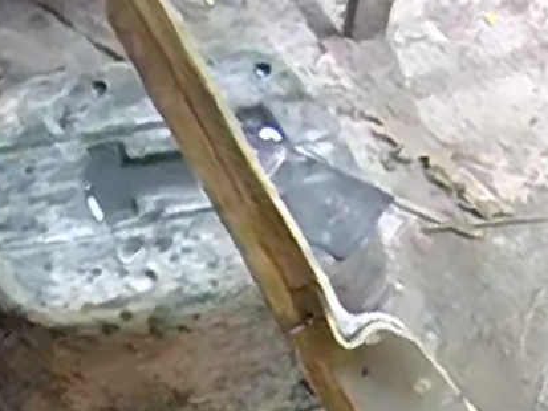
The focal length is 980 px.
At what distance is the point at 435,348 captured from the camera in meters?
0.86

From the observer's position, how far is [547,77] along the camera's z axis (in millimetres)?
1038

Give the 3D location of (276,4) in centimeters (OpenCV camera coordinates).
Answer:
(0.3, -22.4, 108.6)

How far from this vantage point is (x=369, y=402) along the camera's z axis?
55.1 cm

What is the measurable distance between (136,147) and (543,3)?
562mm

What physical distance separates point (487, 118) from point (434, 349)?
278mm

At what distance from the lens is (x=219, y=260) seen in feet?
2.21

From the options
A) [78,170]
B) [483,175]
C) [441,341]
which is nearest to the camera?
[78,170]

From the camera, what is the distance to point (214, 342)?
69.4cm

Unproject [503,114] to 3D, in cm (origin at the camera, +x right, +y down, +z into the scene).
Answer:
(23.9, -9.5, 101.0)

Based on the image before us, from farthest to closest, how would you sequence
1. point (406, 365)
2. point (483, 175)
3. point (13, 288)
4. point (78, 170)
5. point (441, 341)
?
point (483, 175) → point (441, 341) → point (78, 170) → point (13, 288) → point (406, 365)

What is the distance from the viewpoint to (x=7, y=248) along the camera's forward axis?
2.197ft

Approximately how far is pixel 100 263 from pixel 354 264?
177mm

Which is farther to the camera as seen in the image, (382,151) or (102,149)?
(382,151)

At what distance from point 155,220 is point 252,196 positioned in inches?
7.88

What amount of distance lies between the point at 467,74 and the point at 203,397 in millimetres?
485

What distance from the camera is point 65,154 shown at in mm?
721

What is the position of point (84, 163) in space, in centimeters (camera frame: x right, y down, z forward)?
(-13.9, -3.1, 72.0)

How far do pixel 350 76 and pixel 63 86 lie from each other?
1.181 feet

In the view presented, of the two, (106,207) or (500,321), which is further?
(500,321)

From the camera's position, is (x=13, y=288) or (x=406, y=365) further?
(x=13, y=288)

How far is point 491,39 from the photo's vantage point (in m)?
1.06

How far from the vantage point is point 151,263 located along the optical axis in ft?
2.21
